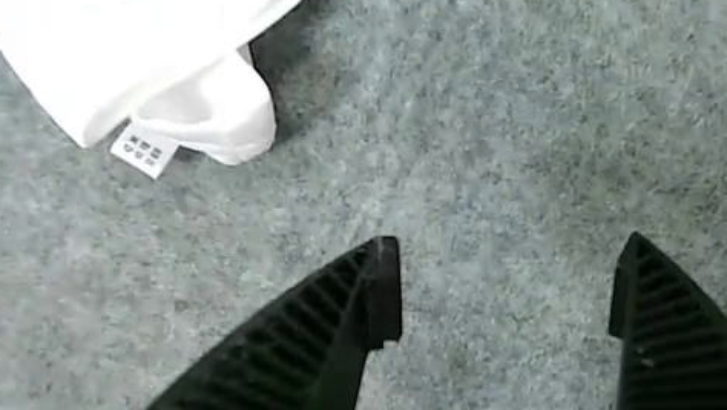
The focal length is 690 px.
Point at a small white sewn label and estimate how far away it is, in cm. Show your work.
Location: (146, 151)
Endpoints: (121, 134), (168, 163)
Apparent size = sqrt((168 - 121)^2 + (163 - 134)^2) = 55 px
Actual size ≈ 1.4 cm
Depth = focal length * actual size / apparent size = 690 * 1.4 / 55 = 17.6 cm
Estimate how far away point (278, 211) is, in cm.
18.9
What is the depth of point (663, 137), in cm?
18.2
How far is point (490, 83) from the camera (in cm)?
18.2
